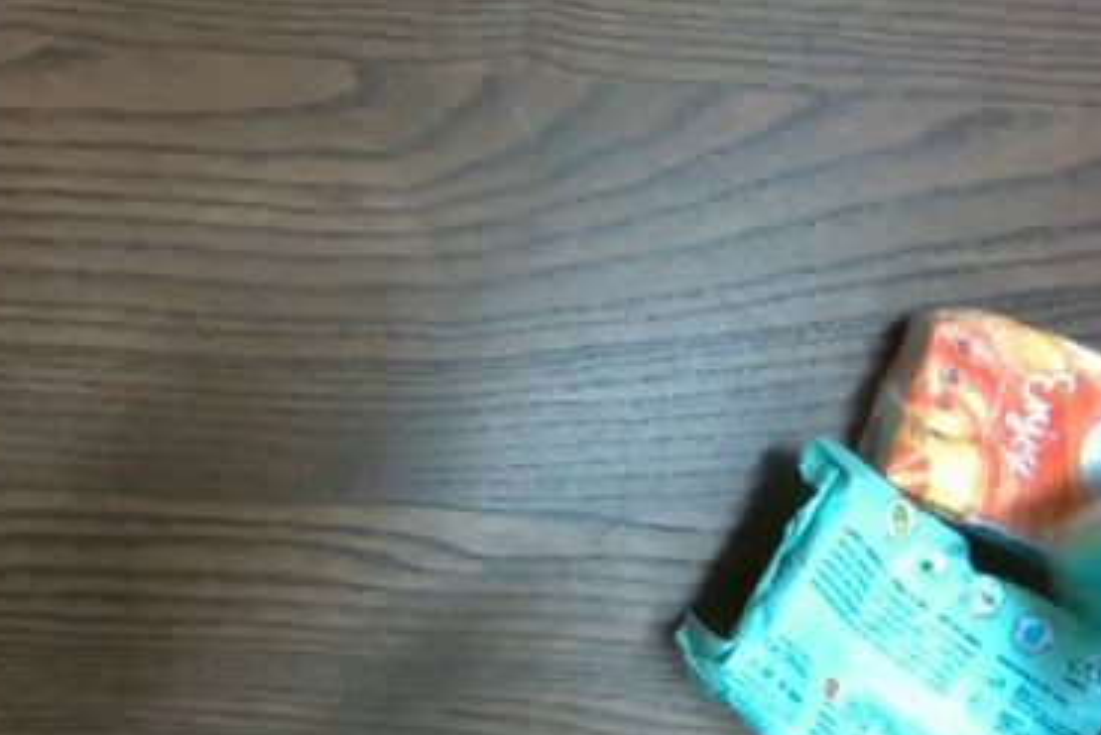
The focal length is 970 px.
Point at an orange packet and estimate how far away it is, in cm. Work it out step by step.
Position in the image: (1022, 427)
Edges: (994, 524), (1070, 339)
Span in the image = sqrt((1070 - 994)^2 + (524 - 339)^2) = 200 px
Physical span: about 5.3 cm
Distance from the camera = focal length * physical span / span in the image = 970 * 5.3 / 200 = 25.7 cm
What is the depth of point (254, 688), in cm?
26.6
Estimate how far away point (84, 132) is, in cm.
26.3
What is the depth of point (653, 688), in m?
0.27
